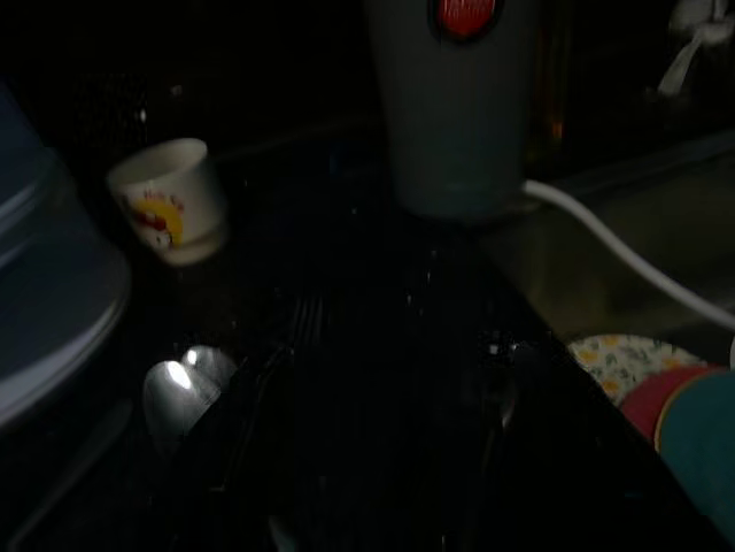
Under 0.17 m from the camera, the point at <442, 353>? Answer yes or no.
No.

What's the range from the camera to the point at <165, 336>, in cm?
34.2 cm, roughly.

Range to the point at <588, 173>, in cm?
44.2 cm from the camera.

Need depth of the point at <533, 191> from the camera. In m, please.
Its depth is about 0.424 m.

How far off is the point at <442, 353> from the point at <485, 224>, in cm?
That's roughly 17.2 cm.

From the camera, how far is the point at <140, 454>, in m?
The depth is 0.267 m.

